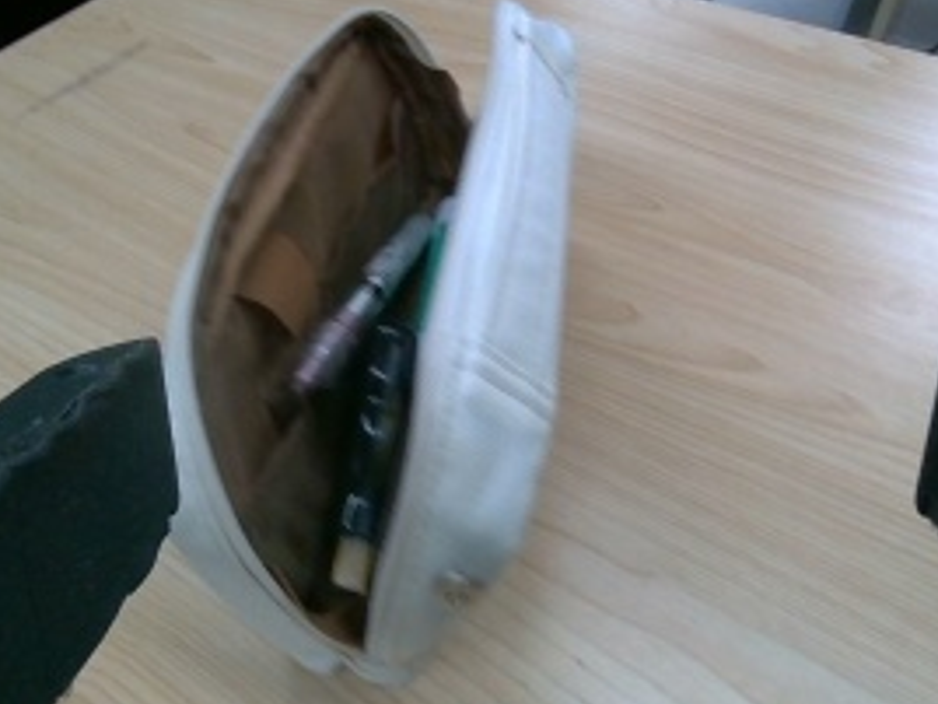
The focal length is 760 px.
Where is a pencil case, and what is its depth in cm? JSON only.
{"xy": [362, 148], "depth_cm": 26.8}
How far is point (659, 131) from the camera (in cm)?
37.7
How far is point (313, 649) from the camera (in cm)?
20.2
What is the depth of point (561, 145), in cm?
21.8
